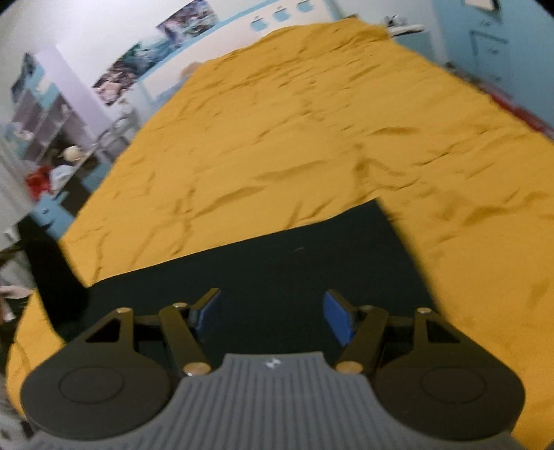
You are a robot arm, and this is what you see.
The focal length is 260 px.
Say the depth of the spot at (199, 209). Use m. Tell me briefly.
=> Somewhere near 0.495 meters.
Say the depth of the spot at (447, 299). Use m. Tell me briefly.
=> Somewhere near 0.176 meters.
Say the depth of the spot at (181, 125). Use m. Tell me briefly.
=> Somewhere near 1.102 meters.
